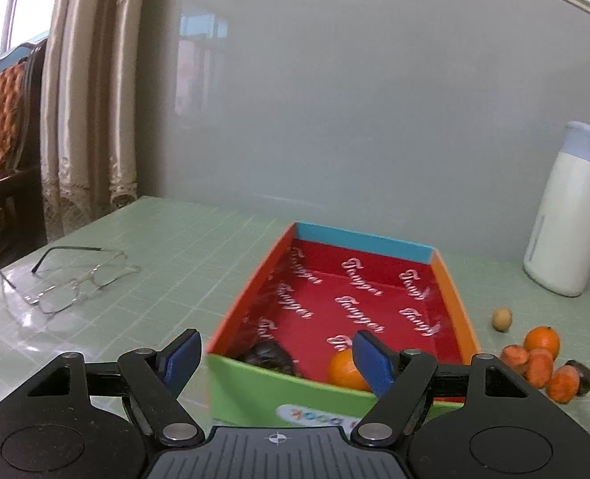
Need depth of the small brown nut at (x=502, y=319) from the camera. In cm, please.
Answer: roughly 30.7 cm
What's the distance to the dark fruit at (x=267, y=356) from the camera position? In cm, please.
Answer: roughly 20.9 cm
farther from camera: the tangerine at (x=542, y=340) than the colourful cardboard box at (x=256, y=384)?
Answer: yes
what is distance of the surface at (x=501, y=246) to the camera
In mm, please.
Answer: roughly 533 mm
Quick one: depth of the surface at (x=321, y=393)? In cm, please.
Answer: roughly 15.7 cm
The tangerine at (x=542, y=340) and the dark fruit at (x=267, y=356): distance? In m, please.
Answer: roughly 0.266 m
